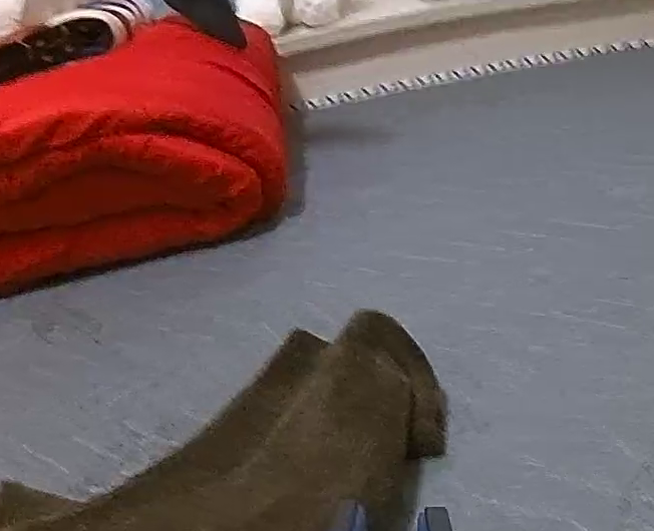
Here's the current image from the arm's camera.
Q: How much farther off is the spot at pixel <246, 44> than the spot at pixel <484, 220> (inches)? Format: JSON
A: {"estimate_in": 11.1}
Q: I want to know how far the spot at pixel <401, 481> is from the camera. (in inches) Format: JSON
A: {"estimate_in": 17.6}
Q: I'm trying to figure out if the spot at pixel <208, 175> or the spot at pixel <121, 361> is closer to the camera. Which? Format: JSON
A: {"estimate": "spot at pixel <121, 361>"}
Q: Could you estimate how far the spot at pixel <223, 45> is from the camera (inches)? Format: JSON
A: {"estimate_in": 40.7}
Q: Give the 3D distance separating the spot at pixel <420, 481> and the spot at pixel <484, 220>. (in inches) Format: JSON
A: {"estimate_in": 15.4}
